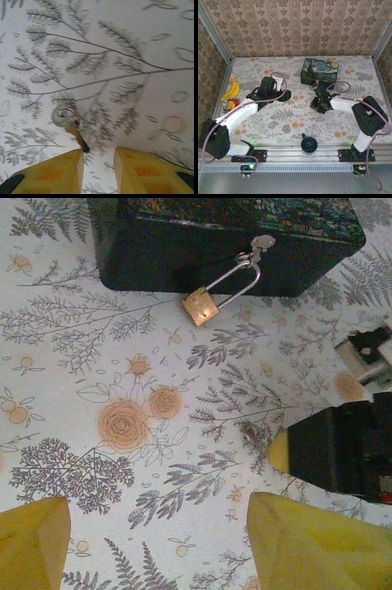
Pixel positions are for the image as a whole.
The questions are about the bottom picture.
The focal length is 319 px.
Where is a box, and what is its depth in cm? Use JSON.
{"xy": [216, 239], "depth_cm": 25.0}
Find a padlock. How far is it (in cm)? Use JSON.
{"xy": [200, 306], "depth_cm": 29.2}
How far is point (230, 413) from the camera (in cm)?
28.9
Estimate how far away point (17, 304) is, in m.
0.257
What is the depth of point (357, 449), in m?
0.213
